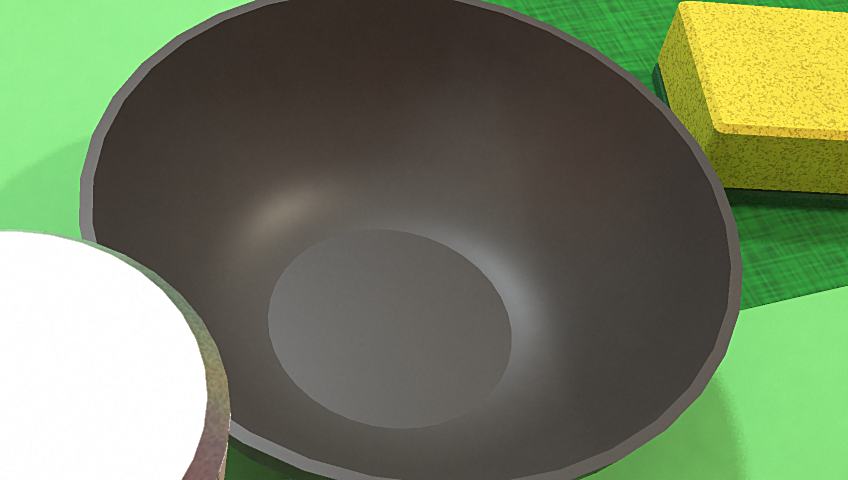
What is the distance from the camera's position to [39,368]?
221 mm

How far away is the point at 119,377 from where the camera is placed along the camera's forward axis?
0.223m

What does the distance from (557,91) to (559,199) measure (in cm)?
3.0

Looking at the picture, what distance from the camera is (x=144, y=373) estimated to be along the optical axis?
0.735ft

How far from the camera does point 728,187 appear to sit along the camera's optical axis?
0.422m

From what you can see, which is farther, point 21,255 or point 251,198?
point 251,198

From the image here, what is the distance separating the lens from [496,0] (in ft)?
1.546

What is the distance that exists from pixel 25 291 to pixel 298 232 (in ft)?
0.520

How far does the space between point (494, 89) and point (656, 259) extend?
0.227 feet

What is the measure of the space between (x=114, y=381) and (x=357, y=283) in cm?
16.0

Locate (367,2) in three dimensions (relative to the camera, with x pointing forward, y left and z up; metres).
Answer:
(0.383, 0.016, 0.065)

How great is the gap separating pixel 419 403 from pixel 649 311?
0.209ft

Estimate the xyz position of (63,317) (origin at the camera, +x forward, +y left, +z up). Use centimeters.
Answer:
(22.8, 5.9, -1.3)

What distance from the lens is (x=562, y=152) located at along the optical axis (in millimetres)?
390

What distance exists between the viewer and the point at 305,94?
38.8 centimetres

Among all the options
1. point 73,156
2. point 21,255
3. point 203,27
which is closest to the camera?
point 21,255

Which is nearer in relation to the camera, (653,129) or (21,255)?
(21,255)

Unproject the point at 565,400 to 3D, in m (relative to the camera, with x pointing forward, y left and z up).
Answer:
(0.355, -0.036, -0.041)

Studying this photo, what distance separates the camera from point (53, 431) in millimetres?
215

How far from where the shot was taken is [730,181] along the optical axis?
41.8cm

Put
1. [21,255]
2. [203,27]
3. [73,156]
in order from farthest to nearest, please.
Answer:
[73,156] → [203,27] → [21,255]

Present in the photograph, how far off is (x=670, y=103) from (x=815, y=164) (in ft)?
0.165
